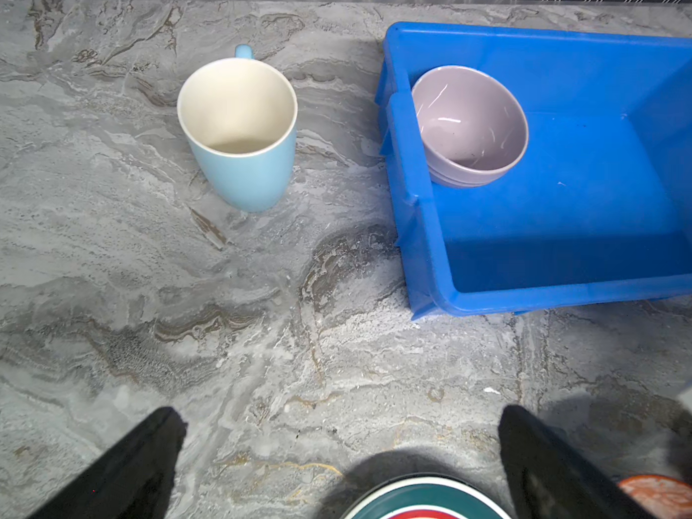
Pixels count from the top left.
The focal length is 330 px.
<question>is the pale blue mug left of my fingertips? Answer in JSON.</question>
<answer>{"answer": true}</answer>
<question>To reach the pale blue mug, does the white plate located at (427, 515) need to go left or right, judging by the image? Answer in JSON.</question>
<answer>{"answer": "left"}</answer>
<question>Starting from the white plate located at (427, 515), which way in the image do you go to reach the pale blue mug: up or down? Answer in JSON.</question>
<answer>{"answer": "up"}</answer>
